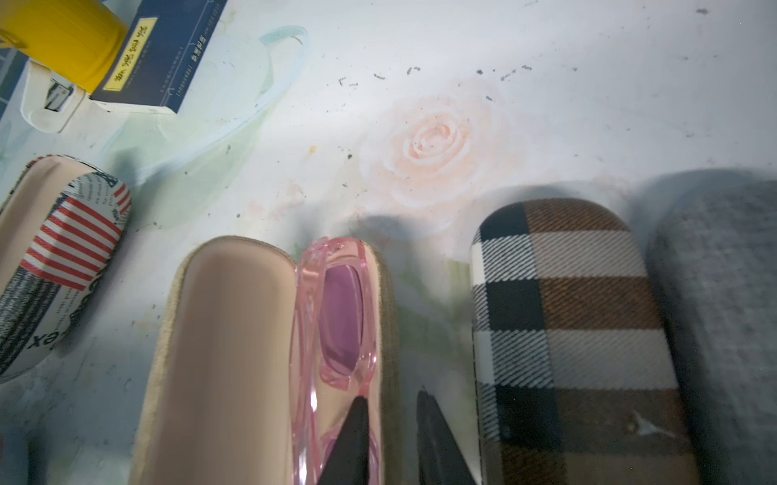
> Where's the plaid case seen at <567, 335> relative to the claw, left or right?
right
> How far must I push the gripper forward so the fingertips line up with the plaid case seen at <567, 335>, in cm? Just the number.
0.8
